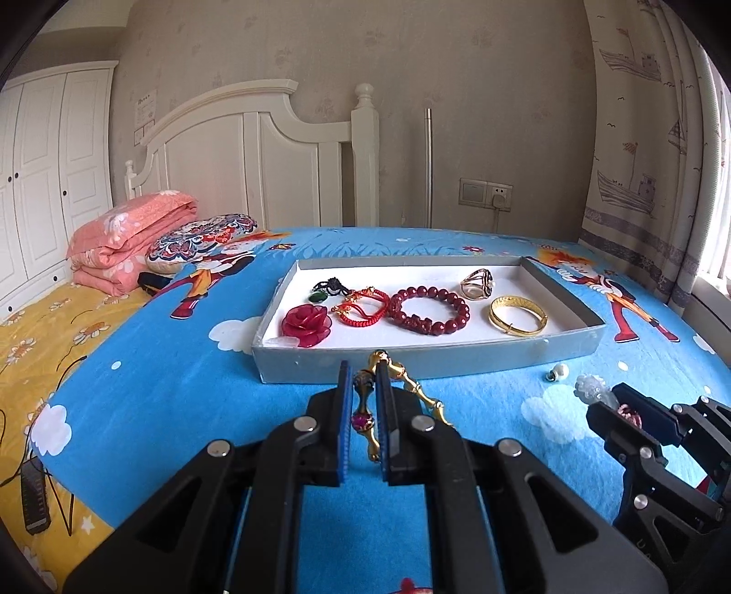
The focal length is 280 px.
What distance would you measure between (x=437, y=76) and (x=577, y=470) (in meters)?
0.995

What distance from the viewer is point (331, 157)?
0.843 metres

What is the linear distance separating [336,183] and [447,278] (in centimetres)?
69.2

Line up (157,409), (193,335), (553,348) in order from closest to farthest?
(157,409) < (553,348) < (193,335)

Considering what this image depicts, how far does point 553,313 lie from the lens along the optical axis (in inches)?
10.09

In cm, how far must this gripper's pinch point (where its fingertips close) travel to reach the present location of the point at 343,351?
4.6

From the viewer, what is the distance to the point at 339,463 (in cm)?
6.1

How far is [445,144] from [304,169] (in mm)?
479

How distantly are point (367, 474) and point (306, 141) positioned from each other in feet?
3.185

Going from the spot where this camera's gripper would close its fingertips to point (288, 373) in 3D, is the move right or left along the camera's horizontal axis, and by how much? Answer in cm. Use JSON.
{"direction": "left", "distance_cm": 5.2}

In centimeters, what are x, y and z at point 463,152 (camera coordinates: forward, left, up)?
(76.6, -31.3, 46.8)

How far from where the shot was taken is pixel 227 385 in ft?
0.612

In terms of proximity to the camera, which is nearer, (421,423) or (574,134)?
(421,423)

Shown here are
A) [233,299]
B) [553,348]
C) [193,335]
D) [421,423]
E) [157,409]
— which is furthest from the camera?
[233,299]

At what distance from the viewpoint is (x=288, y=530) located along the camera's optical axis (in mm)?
38

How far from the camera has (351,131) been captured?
77.0 centimetres

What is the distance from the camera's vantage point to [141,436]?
0.132 meters

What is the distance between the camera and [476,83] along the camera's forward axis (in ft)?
2.106

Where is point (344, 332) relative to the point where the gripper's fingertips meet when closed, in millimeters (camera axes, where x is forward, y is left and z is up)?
(113, 17, 8)

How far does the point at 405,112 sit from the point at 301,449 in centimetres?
95.5

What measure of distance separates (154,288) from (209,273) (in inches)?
17.82

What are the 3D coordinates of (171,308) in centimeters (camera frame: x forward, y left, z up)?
(29.2, 24.0, -0.9)

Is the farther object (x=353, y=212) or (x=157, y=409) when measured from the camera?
(x=353, y=212)

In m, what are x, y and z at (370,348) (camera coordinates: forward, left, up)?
(0.175, -0.004, -0.030)

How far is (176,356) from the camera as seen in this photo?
21.3 cm

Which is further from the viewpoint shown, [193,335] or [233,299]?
[233,299]

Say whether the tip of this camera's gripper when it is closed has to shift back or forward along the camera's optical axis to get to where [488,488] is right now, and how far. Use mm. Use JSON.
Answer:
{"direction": "back", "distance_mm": 73}
